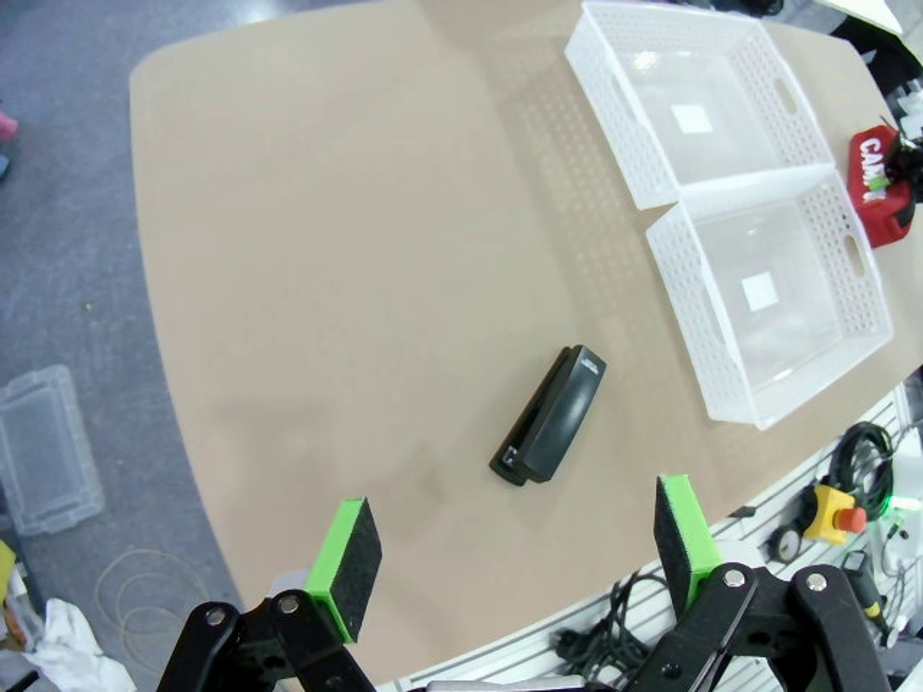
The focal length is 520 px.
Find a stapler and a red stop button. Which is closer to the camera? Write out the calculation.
Stapler: pixel (551, 415), depth ≈ 37.8 cm
Red stop button: pixel (834, 512), depth ≈ 59.9 cm
Depths: 37.8 < 59.9
Closer: stapler
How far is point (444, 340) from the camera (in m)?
0.412
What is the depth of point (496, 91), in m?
0.458
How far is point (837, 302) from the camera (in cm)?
53.4
